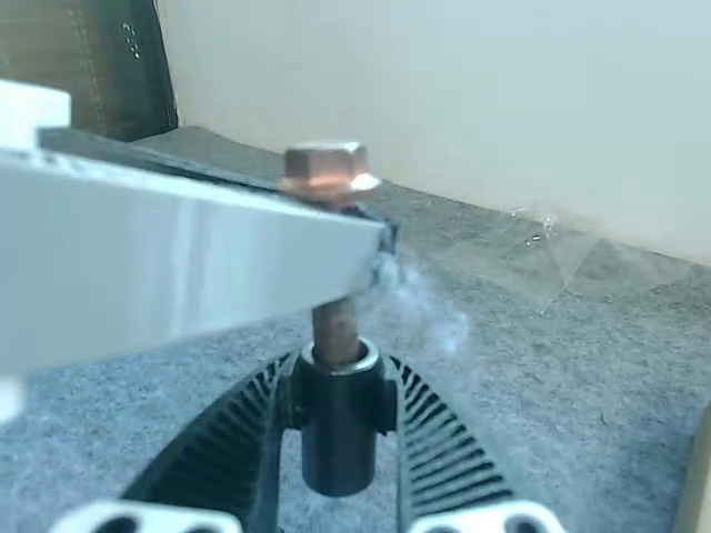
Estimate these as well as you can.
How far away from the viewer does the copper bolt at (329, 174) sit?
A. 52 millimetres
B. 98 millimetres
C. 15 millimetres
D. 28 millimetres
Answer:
B.
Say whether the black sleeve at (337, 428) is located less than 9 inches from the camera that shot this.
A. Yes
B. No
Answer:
A.
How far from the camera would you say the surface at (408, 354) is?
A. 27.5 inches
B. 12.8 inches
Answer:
B.
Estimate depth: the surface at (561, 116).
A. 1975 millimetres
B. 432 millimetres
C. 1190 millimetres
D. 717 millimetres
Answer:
B.
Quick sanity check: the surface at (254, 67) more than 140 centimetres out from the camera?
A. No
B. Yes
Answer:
A.
